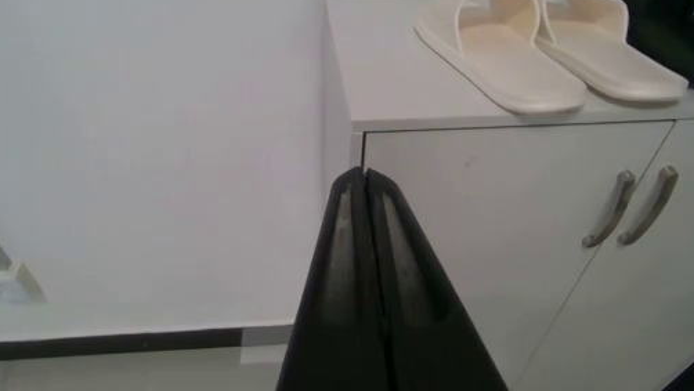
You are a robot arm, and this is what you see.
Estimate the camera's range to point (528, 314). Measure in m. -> ~0.586 metres
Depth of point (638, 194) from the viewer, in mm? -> ~461 millimetres
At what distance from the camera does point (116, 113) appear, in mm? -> ~653 millimetres
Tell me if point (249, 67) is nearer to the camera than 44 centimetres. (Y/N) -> N
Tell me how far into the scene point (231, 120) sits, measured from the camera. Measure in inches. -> ~27.0 inches
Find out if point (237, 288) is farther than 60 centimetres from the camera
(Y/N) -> Y
